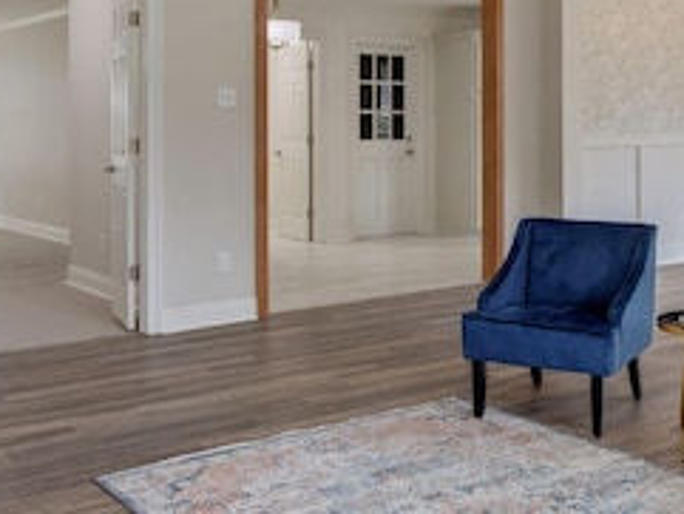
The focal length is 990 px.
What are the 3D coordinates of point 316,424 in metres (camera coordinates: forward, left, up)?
(4.25, 0.09, -0.67)

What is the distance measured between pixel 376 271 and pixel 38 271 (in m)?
2.82

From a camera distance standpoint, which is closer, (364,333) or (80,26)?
(364,333)

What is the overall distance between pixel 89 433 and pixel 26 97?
830cm

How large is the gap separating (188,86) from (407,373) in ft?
7.20

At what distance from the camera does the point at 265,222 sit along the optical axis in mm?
6301

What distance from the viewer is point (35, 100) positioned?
11.5 m

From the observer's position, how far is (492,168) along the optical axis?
729cm

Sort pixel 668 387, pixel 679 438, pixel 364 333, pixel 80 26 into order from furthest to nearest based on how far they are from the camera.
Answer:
pixel 80 26, pixel 364 333, pixel 668 387, pixel 679 438

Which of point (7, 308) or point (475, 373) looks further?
point (7, 308)

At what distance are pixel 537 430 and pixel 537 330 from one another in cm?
40

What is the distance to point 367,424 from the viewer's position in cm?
422

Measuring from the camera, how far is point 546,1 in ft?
23.8

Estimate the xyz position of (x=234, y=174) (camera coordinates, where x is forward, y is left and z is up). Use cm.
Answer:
(616, 65, 52)

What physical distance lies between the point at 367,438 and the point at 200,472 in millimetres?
677

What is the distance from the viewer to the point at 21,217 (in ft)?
39.5

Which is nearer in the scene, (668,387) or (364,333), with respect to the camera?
(668,387)

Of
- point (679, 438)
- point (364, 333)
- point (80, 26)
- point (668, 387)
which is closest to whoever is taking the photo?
point (679, 438)

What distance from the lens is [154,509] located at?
11.2ft

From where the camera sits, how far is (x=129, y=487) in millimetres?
3616

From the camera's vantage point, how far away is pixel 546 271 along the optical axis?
14.5 feet

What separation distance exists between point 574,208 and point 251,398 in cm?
367

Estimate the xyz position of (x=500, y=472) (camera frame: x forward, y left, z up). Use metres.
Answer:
(3.61, -0.57, -0.75)
